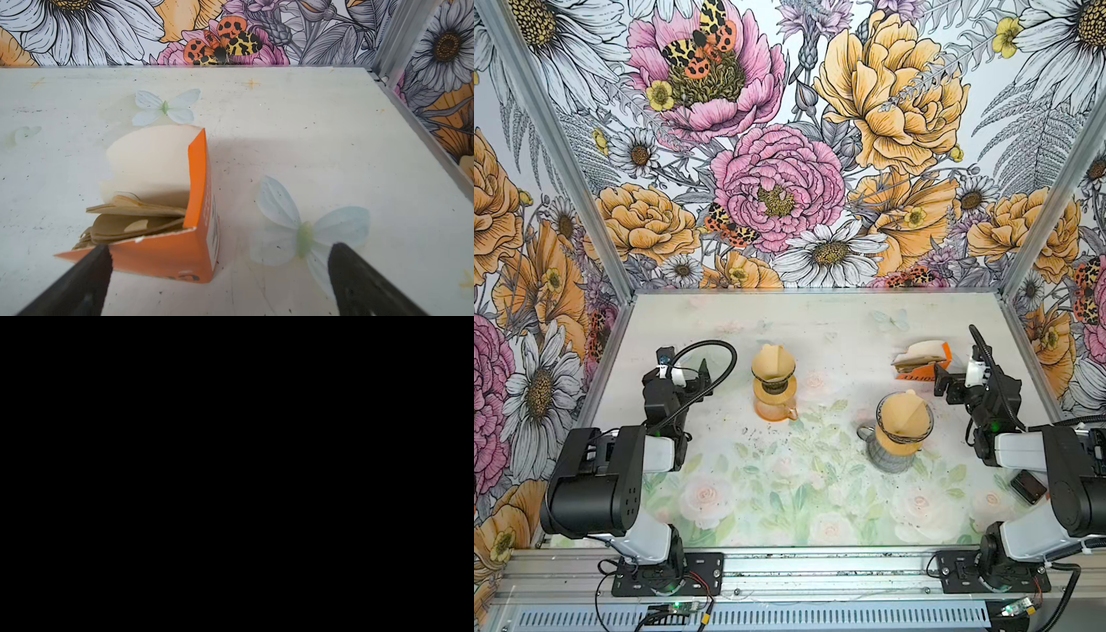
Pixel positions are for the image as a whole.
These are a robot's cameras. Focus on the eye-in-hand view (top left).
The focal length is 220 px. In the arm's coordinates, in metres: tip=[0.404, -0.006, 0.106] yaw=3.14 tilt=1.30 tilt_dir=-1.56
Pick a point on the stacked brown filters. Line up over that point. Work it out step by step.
Stacked brown filters: pixel (132, 220)
Where the gripper would land: (223, 313)
Error right in the picture ≈ -0.050 m
Error up in the picture ≈ 0.026 m
Picture right, in the arm's axes = (cos(yaw), sin(yaw)) = (cos(3.14), sin(3.14)) = (-1.000, 0.002)
Picture up, in the arm's axes = (-sin(yaw), cos(yaw)) = (-0.002, -1.000)
Move = error right · picture right + error up · picture up = -0.050 · (-1.000, 0.002) + 0.026 · (-0.002, -1.000) = (0.050, -0.026) m
Goal = tip + move = (0.404, -0.006) + (0.050, -0.026) = (0.454, -0.032) m
Length of the move = √(0.050² + (-0.026)²) = 0.056 m
Already lined up (within 0.02 m)? 0.056 ≥ 0.02, so no
